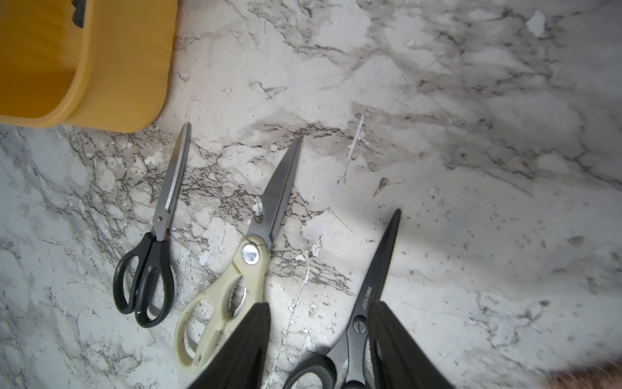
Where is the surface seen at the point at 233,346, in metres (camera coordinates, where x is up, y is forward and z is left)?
(-0.045, 0.069, 0.025)

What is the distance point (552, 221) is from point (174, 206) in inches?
10.17

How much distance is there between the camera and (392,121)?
0.140 meters

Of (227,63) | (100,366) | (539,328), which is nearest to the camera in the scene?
(539,328)

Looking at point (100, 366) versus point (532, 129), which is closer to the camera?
point (532, 129)

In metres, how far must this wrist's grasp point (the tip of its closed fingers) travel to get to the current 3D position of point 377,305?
0.029

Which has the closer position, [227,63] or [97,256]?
[227,63]

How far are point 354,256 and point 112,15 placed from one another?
0.689 feet

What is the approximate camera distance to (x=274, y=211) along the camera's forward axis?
6.18 inches

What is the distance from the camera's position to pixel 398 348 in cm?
6.7

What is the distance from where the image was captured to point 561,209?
0.116 metres

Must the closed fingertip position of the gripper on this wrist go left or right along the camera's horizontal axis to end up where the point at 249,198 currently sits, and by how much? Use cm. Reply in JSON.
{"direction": "left", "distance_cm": 4.8}

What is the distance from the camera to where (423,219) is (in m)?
0.135

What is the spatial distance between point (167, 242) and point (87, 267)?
0.111 meters

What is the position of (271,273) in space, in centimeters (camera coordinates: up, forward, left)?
(-5.6, 16.4, 3.0)

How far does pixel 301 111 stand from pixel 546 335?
18.9 cm

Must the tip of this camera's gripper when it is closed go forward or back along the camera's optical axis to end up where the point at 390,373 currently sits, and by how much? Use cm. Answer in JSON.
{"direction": "back", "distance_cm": 2.4}

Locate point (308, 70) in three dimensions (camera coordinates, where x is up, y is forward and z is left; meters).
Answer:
(0.081, 0.155, 0.002)

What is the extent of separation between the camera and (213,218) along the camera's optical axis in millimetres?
178

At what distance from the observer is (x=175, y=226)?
18.9 centimetres

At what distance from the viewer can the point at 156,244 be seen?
0.184 meters

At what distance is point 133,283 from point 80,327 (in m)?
0.109

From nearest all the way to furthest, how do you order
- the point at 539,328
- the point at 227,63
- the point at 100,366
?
the point at 539,328 < the point at 227,63 < the point at 100,366

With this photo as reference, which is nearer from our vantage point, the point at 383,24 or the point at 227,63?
the point at 383,24

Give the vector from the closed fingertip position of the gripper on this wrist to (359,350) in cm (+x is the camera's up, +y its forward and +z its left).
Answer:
(-4.4, 4.7, -3.1)

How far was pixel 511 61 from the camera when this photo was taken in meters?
0.122

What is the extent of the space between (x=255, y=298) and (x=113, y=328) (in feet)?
0.558
